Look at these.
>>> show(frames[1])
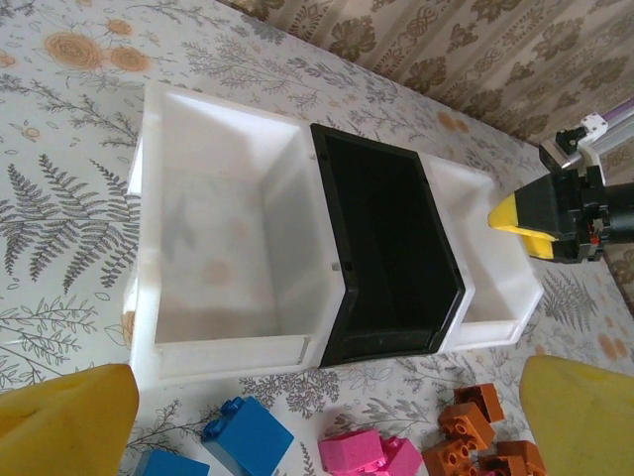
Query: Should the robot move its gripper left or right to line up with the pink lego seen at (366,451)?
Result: Right.
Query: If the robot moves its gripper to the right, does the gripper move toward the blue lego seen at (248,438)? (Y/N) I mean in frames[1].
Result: N.
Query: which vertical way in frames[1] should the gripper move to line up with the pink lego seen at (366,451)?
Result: Down.
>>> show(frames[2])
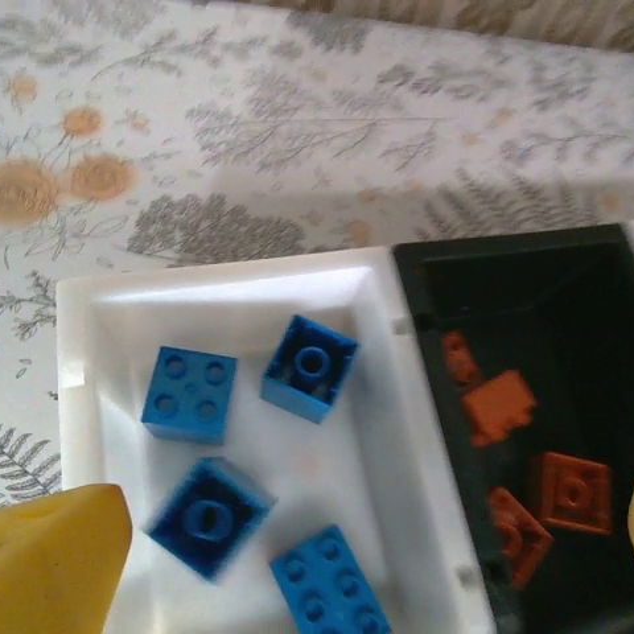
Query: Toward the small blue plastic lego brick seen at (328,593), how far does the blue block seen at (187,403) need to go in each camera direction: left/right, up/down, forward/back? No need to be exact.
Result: Right: 55mm, down: 77mm, forward: 4mm.
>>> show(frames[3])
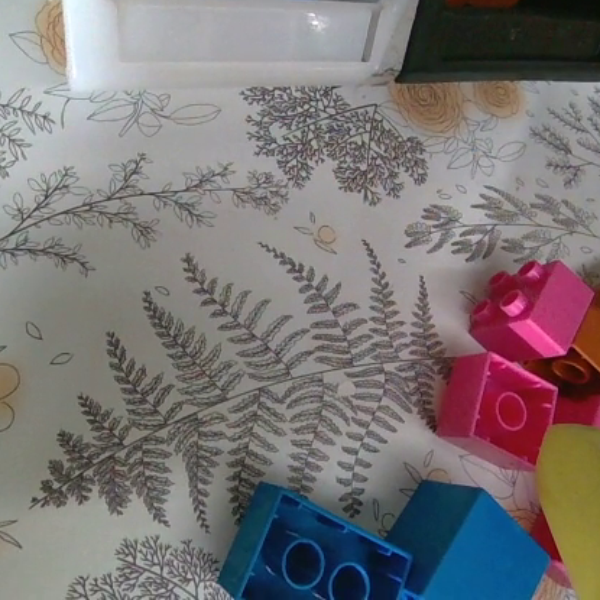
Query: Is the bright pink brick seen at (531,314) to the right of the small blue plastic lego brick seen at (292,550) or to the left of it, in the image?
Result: Right.
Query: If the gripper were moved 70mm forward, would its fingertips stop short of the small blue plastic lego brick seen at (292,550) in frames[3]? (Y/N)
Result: N.
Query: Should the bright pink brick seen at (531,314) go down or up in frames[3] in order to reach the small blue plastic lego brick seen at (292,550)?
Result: Down.
